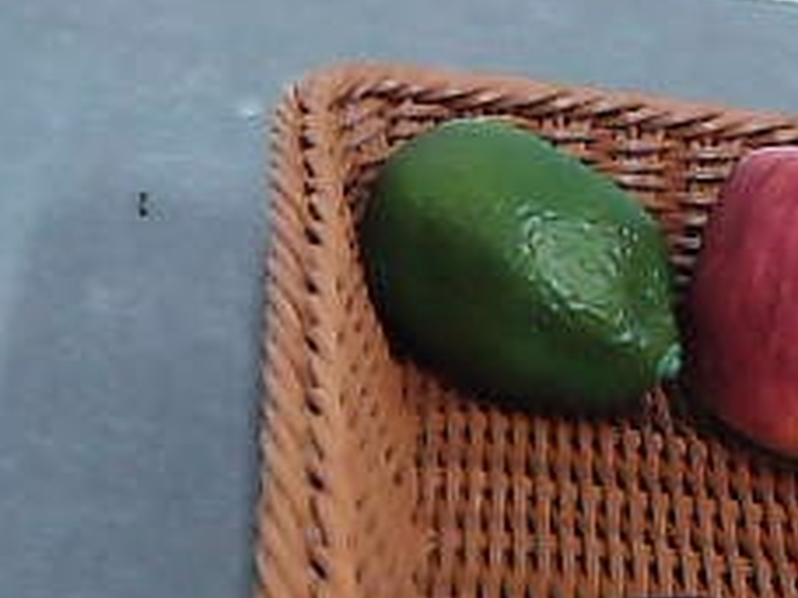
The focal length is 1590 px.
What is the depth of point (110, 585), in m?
0.320
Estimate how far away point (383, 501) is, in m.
0.299
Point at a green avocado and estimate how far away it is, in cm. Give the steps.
Position in the image: (519, 274)
Edges: (519, 127), (519, 403)
Apparent size = 403 − 127 = 276 px
Actual size ≈ 6.4 cm
Distance = focal length × actual size / apparent size = 1590 × 6.4 / 276 = 36.9 cm
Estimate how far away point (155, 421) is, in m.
0.371
